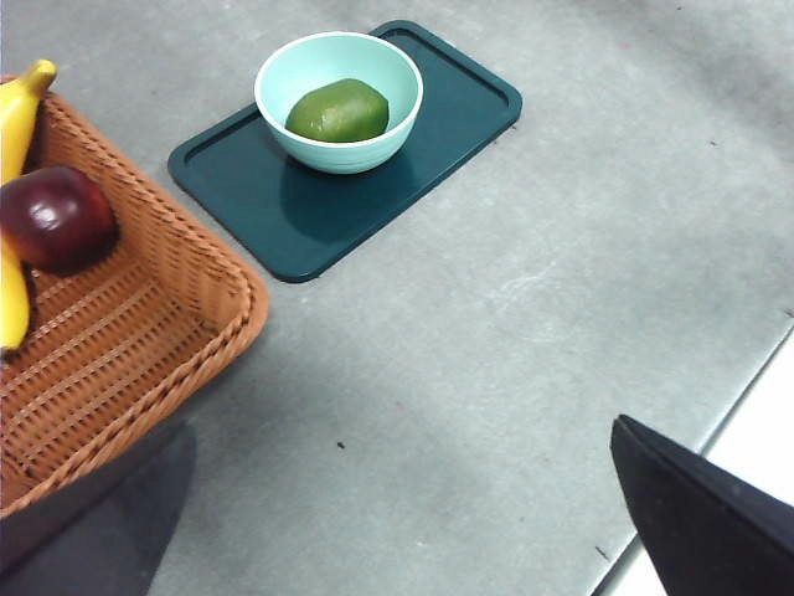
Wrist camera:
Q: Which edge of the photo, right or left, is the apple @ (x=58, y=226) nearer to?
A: left
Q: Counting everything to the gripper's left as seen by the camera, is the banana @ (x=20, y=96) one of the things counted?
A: yes
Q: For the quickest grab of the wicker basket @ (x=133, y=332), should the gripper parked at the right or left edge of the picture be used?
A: left
